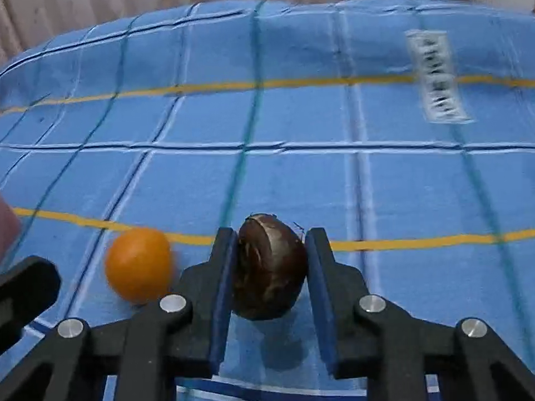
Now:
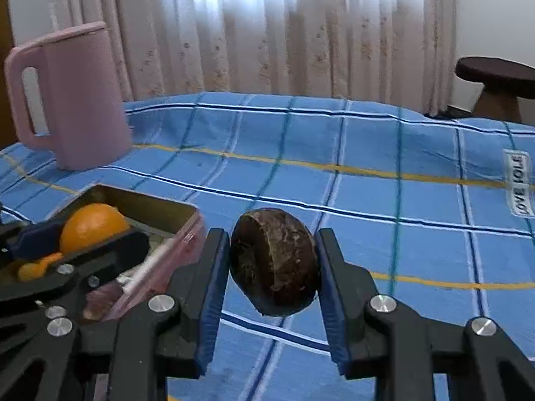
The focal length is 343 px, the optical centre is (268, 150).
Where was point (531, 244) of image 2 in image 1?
[461, 164]
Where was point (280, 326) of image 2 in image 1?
hidden
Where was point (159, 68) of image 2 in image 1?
[49, 24]
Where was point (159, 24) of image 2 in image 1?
out of view
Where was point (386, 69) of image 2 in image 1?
out of view
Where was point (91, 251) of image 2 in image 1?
moved
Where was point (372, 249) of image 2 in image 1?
[199, 197]
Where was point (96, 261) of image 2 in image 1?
moved
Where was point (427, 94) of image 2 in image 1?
hidden
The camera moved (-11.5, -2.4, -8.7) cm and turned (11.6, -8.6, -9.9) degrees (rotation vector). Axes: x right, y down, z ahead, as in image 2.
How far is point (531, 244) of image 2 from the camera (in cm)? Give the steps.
In image 1: (461, 164)
Lens distortion: too large to triangulate
Depth: about 25.6 cm
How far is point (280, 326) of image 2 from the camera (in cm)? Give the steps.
In image 1: hidden, so can't triangulate
Depth: about 22.6 cm
